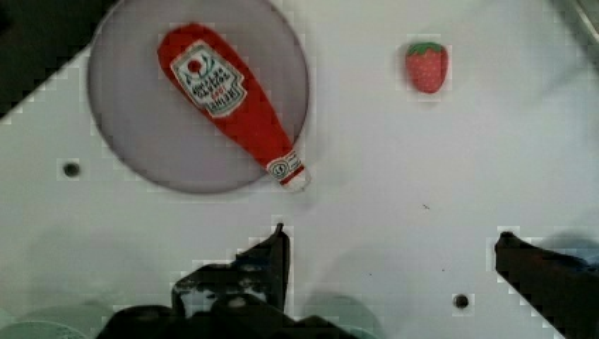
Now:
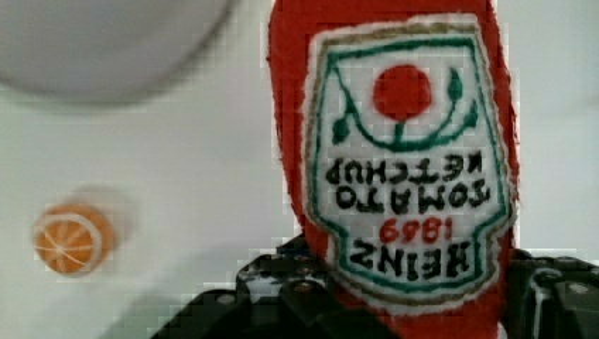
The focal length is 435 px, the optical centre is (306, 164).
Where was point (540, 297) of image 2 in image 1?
on the gripper
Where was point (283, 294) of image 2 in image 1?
on the gripper
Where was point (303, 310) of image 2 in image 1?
on the gripper
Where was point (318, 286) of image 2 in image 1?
on the gripper
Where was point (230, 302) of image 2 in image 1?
on the gripper
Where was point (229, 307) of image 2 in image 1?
on the gripper
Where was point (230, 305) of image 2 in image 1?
on the gripper
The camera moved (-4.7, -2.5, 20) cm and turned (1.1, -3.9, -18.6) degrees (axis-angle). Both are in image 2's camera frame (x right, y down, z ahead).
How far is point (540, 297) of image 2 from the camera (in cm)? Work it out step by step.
Same point in image 1: it moves with the camera, so can't triangulate
Depth ≈ 11.5 cm
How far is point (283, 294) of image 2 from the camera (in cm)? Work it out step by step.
Same point in image 1: it moves with the camera, so can't triangulate
Depth ≈ 10.7 cm
